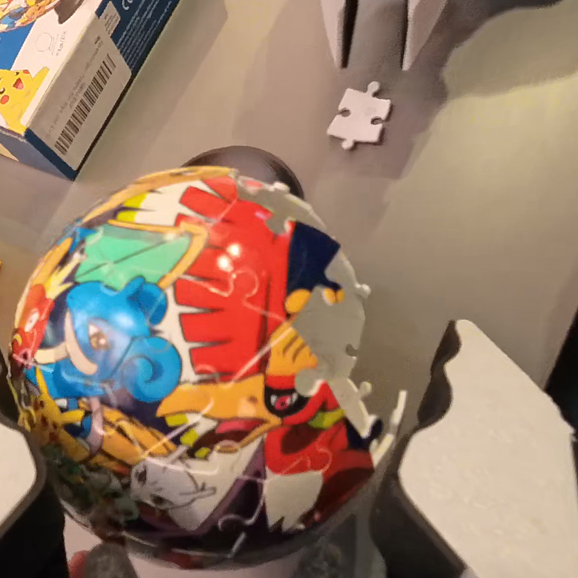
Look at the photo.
### What distance separates the surface at (444, 192) from the camera?
A. 502 mm
B. 224 mm
C. 336 mm
B.

### What distance separates the surface at (204, 373) from the camera?
A. 54 mm
B. 36 mm
C. 81 mm
C.

### What distance separates the surface at (491, 138) from the camera?
A. 230 mm
B. 472 mm
C. 967 mm
D. 112 mm
A.

